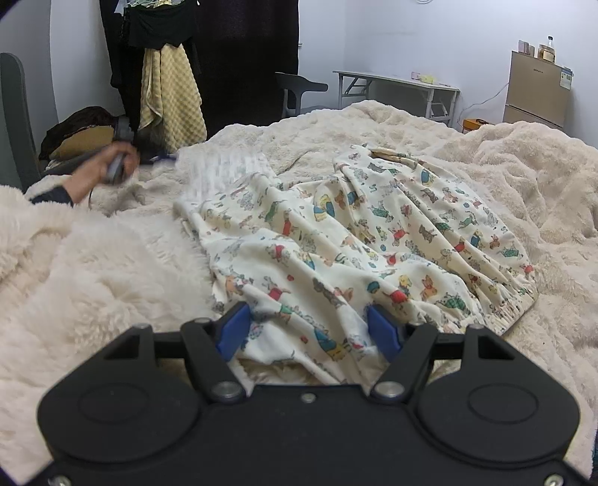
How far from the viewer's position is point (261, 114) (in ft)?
6.807

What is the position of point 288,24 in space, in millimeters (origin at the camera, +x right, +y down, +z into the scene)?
(-179, -1880, 1806)

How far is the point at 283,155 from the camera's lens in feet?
2.571

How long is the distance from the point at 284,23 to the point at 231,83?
749 mm

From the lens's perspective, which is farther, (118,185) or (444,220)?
(118,185)

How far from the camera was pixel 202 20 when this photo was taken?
140.9 centimetres

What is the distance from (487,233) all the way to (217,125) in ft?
6.700

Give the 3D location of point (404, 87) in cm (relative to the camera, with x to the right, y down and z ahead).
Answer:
(72.9, -120.5, 179.1)

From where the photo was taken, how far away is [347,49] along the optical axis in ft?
7.519

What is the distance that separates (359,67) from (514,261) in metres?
2.681

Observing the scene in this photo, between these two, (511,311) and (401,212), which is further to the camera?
(401,212)

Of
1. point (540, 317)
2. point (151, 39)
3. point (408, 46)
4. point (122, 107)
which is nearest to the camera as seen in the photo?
point (540, 317)

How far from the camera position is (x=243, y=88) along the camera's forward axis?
1877mm

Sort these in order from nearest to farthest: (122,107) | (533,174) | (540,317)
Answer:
(540,317) < (533,174) < (122,107)

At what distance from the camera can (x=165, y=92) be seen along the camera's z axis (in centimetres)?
112.8

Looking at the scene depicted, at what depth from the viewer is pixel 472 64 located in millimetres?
1415

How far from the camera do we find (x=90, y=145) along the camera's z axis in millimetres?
917

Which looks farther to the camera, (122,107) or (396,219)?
(122,107)

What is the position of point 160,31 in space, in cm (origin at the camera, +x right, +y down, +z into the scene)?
(-75.7, -107.5, 92.7)

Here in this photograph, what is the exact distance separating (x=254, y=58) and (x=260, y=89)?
10.81 inches

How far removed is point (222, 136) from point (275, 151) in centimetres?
24.6

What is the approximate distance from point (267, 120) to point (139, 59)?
1.243m

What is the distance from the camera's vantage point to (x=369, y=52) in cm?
210.8
